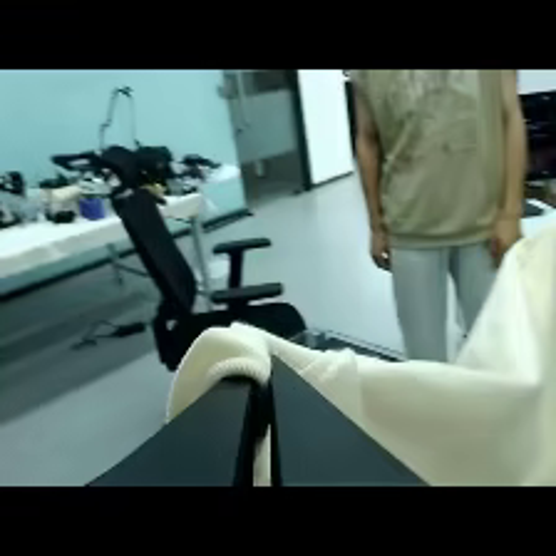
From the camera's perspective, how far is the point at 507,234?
4.177 feet

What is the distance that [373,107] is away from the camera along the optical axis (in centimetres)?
123.9

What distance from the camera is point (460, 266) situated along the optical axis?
1.379m

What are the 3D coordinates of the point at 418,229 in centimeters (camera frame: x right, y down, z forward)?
(34.9, -12.7, 130.9)

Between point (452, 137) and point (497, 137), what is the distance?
9.4cm

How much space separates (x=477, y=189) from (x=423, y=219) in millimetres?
126

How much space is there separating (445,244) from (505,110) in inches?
11.76

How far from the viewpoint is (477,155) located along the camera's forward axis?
120.6 centimetres

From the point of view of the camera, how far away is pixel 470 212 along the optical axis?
126.0 cm

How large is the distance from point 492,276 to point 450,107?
41.3 centimetres

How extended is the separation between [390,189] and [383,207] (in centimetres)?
5.4

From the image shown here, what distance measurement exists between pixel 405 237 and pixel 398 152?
0.194m

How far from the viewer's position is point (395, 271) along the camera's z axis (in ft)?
4.623

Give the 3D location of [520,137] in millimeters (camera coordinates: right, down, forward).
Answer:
(529, -304, 1209)

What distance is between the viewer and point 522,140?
121.4cm

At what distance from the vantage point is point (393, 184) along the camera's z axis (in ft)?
4.263

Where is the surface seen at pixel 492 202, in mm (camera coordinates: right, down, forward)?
(494, -181, 1263)

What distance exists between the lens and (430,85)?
1.156 m
